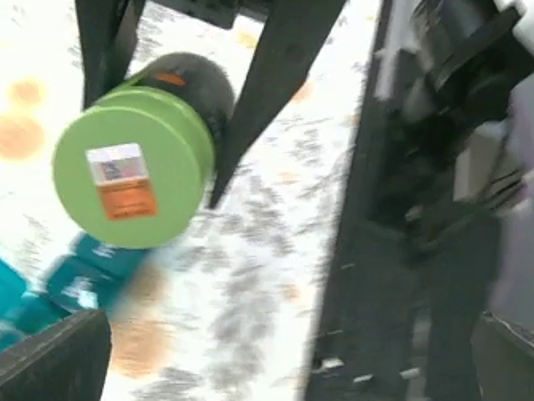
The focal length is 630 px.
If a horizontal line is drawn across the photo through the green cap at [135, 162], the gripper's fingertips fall below it.
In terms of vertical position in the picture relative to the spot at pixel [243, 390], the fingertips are further up.
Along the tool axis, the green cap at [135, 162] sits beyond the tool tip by 0.069 m.
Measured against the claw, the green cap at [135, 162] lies left.
